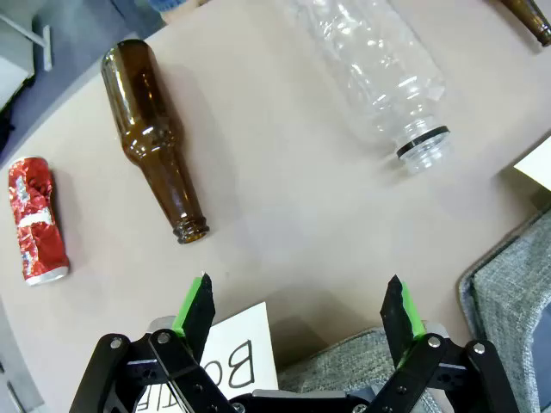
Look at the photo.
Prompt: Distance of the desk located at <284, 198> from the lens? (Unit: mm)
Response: about 247 mm

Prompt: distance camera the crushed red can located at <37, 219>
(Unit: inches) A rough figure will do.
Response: about 10 in

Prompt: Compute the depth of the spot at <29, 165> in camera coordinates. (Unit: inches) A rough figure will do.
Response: about 10 in

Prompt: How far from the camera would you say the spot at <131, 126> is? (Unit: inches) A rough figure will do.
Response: about 9 in

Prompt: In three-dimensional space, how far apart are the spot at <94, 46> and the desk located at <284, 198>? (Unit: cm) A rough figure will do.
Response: about 148 cm

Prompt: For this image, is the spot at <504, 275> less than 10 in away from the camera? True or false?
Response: true

